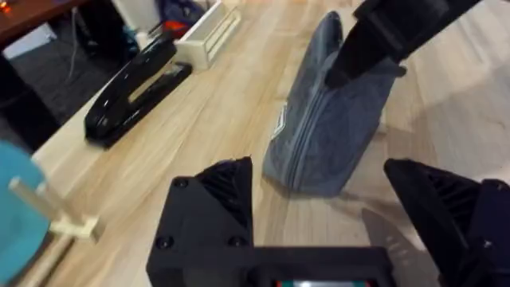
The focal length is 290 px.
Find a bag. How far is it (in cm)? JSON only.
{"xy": [328, 123], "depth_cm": 24.2}
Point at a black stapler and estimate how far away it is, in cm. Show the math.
Location: (151, 75)
Endpoints: (85, 135), (175, 54)
Size in pixels = √((175 − 85)² + (135 − 54)²) = 121 px
True size ≈ 16.6 cm
Depth = focal length × true size ÷ size in pixels = 290 × 16.6 ÷ 121 = 39.8 cm
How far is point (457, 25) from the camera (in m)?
0.491
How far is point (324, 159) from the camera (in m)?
0.249
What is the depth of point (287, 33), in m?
0.525
